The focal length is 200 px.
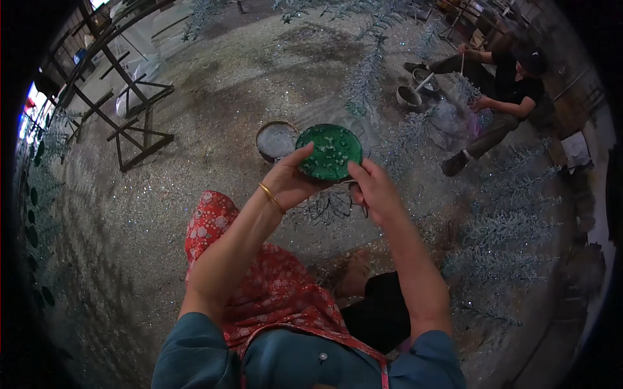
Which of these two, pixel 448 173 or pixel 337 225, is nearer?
pixel 337 225

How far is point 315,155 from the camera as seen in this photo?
12.96 inches

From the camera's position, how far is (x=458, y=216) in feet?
2.781

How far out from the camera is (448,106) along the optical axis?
3.344 ft

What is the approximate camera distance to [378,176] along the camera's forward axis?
0.955 feet

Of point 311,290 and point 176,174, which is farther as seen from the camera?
point 176,174

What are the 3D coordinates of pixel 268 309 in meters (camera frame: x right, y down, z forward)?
(-0.100, 0.236, 0.354)

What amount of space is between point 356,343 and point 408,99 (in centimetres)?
109.2

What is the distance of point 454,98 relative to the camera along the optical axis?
3.476 ft

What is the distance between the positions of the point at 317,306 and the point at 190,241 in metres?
0.306

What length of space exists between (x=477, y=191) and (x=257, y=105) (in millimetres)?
1306

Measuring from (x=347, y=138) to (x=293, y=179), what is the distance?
0.405ft

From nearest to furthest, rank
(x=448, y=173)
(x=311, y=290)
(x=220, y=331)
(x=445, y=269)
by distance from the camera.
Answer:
(x=220, y=331) → (x=311, y=290) → (x=445, y=269) → (x=448, y=173)

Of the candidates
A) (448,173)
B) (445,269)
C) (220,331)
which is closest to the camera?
(220,331)

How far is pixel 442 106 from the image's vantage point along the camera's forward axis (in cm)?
101.8

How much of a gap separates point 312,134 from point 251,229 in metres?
0.191

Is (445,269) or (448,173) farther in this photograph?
(448,173)

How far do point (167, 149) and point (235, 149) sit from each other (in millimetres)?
398

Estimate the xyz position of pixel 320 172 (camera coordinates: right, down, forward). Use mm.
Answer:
(5, -36, 317)

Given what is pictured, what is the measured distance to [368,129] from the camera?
0.901 meters

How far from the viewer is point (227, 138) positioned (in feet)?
2.781

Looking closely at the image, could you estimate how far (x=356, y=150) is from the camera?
331 mm

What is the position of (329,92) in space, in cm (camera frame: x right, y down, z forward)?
(6.4, -54.7, 95.9)
